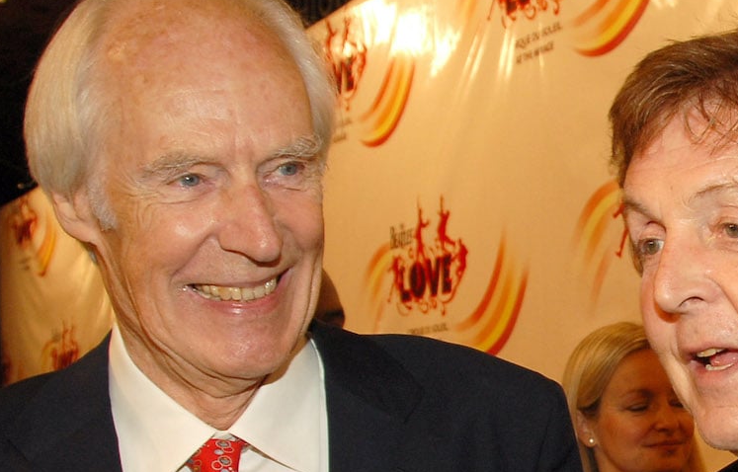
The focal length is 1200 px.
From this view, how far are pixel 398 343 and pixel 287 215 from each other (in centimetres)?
34

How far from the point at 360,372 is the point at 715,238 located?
0.63 meters

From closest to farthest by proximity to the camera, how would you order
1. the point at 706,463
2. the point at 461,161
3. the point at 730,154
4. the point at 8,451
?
the point at 730,154 < the point at 8,451 < the point at 706,463 < the point at 461,161

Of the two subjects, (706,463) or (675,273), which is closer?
(675,273)

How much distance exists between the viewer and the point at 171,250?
1692mm

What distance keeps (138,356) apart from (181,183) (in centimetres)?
30

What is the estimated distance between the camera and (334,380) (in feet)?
6.07

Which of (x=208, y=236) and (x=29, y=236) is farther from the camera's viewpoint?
(x=29, y=236)

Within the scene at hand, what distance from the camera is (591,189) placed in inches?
137

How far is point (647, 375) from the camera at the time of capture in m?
3.37

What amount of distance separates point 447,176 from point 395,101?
50 cm

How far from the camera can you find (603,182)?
136 inches

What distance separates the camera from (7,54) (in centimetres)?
971

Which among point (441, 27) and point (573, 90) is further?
point (441, 27)

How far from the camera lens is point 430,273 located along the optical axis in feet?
14.5

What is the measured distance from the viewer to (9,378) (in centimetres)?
946

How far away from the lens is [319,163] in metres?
1.83

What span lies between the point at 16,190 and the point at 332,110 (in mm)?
10211

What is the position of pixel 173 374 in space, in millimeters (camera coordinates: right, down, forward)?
(-291, 206, 1788)

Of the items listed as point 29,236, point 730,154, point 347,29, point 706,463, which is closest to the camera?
point 730,154

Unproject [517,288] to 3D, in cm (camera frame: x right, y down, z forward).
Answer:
(48, 17, 387)

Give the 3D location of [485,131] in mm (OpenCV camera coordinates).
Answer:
(393, -351, 4055)

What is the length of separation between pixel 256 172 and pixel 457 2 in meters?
2.65
